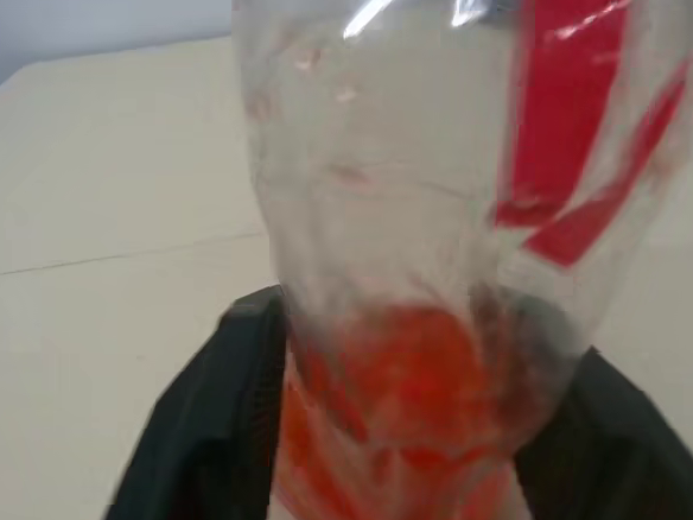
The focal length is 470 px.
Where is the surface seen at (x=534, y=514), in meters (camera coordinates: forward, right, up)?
(0.075, 0.031, -0.042)

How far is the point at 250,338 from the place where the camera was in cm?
7.2

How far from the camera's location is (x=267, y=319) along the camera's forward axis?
0.254 ft

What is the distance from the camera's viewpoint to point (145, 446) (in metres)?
0.061

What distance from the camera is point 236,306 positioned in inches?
3.20

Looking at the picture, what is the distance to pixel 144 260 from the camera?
0.213 metres

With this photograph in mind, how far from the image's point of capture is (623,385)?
73mm

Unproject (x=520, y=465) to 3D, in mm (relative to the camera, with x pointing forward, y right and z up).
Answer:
(76, 29, -34)

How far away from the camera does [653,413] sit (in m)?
0.070

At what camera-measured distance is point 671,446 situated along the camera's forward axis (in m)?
0.065

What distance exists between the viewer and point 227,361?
6.8 cm
